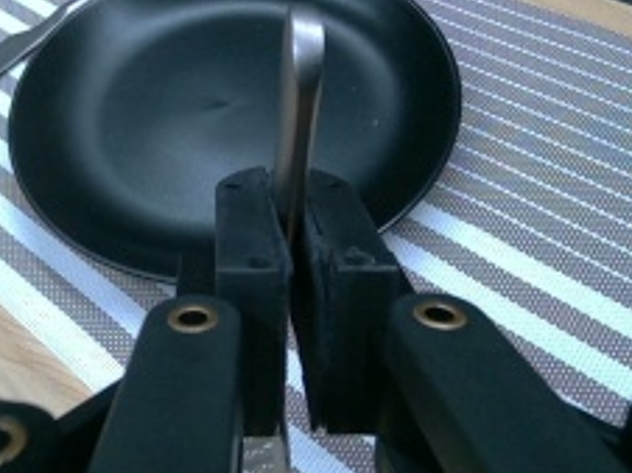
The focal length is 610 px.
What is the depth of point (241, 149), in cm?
28.8
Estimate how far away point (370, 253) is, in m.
0.080
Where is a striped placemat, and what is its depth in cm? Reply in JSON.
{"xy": [613, 214], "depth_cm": 25.4}
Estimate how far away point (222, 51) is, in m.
0.327
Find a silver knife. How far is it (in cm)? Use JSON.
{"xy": [4, 57], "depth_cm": 35.3}
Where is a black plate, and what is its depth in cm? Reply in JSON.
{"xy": [144, 104], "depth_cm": 31.1}
